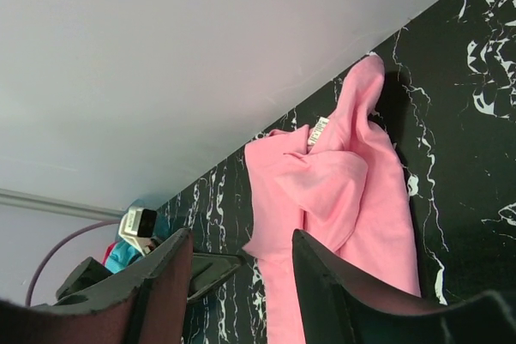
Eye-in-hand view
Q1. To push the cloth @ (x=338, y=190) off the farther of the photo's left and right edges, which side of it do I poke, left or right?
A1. right

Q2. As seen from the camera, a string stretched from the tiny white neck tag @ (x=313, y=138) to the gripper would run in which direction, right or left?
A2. left

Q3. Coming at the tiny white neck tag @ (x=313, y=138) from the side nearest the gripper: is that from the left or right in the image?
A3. left

